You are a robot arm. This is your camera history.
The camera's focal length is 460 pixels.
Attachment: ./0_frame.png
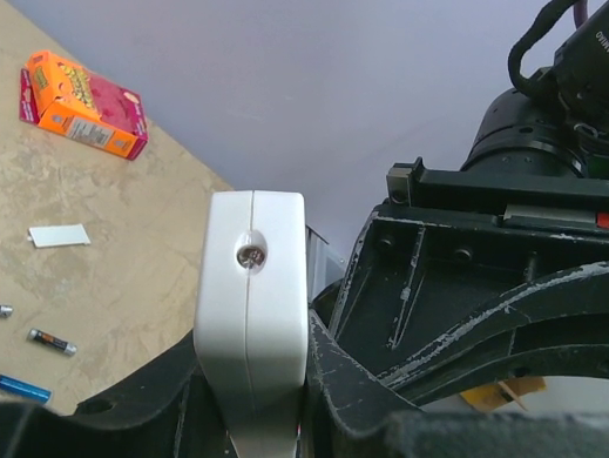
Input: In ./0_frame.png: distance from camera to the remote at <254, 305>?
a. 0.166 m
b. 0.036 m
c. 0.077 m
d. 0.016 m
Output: c. 0.077 m
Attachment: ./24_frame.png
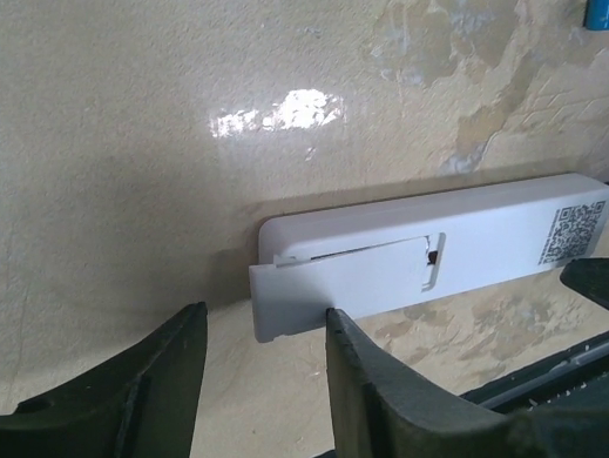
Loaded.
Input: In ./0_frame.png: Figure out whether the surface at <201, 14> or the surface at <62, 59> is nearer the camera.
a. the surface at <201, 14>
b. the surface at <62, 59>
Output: b. the surface at <62, 59>
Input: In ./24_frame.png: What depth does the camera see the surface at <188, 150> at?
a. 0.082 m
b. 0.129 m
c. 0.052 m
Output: b. 0.129 m
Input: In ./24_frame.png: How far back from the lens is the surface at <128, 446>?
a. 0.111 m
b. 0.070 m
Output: b. 0.070 m
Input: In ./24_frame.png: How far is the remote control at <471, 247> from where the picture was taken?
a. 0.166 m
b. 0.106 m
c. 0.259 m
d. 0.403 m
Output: a. 0.166 m
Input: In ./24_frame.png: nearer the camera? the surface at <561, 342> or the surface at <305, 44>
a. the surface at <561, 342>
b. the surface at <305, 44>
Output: b. the surface at <305, 44>
